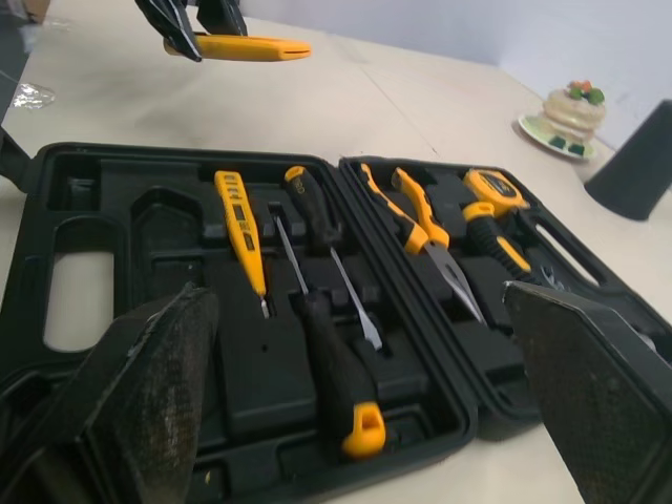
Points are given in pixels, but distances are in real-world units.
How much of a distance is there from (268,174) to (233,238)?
0.251 ft

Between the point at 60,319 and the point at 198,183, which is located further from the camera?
the point at 198,183

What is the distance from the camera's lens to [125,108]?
338 mm

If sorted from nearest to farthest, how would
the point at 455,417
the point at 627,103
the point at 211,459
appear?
the point at 211,459, the point at 455,417, the point at 627,103

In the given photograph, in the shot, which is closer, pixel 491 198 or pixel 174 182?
pixel 174 182

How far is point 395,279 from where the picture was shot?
0.237 meters

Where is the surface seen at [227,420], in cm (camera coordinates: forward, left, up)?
(16.1, 4.2, -6.5)

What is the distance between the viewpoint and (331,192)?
0.963ft

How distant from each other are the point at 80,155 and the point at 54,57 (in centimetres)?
20.6

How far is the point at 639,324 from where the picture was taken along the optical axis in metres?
0.276

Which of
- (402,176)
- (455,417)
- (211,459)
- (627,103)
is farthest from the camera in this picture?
(627,103)

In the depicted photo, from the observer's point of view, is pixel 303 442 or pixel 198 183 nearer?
pixel 303 442

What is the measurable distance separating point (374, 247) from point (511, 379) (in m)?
0.106

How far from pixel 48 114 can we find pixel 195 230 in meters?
0.170

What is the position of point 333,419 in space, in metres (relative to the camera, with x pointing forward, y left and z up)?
(0.173, 0.001, -0.070)

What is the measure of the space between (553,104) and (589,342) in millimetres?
599

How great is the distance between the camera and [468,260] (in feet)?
0.899

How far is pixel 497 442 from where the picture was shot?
0.660ft

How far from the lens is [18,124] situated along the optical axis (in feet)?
0.932

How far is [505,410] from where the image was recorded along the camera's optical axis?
0.189 meters

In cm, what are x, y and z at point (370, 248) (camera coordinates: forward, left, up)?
(25.6, -2.2, 0.4)

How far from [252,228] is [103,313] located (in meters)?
0.091

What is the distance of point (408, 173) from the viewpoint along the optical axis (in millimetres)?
350
